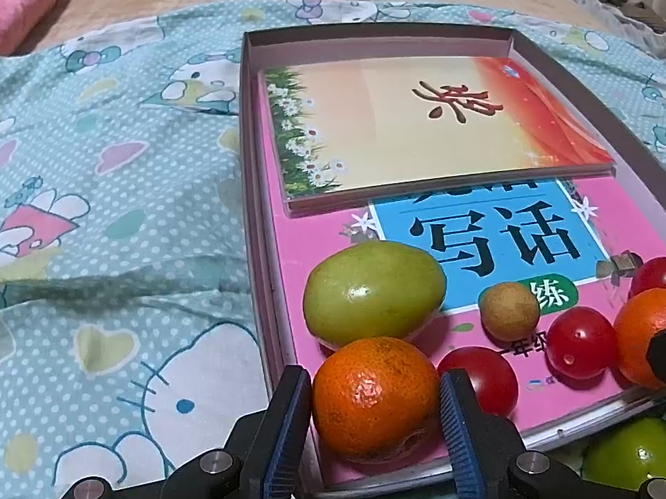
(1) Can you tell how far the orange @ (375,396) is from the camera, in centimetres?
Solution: 11.0 cm
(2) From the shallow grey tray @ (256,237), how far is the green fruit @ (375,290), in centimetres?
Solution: 5.7 cm
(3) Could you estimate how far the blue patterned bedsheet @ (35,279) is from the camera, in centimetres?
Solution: 14.6 cm
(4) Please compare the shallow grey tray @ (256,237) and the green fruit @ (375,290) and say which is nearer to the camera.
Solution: The green fruit
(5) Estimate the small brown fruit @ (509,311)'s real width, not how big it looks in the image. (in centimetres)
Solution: 2.4 cm
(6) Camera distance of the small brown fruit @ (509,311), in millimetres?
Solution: 161 mm
